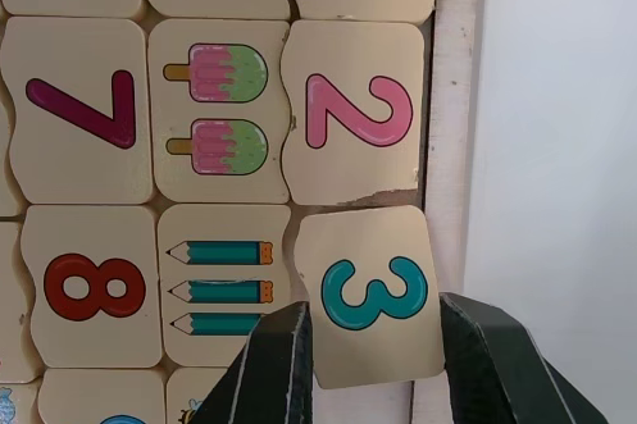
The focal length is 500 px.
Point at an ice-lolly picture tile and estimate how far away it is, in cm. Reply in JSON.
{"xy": [73, 71], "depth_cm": 9.6}
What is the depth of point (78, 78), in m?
0.10
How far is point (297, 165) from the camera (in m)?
0.10
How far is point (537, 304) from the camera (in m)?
0.11
